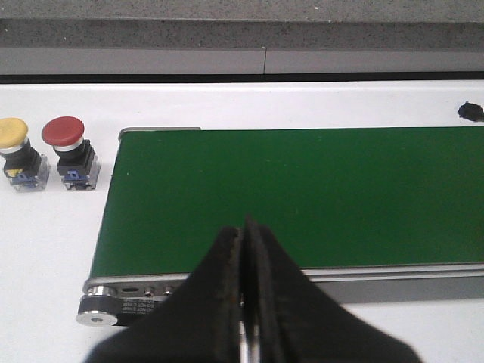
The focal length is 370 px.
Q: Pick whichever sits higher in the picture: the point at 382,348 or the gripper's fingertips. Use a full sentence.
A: In the picture, the gripper's fingertips appear higher than the point at 382,348.
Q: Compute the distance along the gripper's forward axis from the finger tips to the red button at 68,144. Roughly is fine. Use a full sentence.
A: Looking down the gripper's axis, the fingertips are behind the red button at 68,144 by 9 in.
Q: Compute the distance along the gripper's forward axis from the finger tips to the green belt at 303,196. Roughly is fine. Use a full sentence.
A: Looking down the gripper's axis, the fingertips are behind the green belt at 303,196 by 8 in.
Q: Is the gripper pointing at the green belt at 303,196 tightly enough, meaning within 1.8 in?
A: No
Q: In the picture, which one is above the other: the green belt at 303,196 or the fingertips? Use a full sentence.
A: The green belt at 303,196 appears above the fingertips in the picture.
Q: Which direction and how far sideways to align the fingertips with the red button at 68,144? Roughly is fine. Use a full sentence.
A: The horizontal offset in the image from the tool tip to the red button at 68,144 is 6 in left.
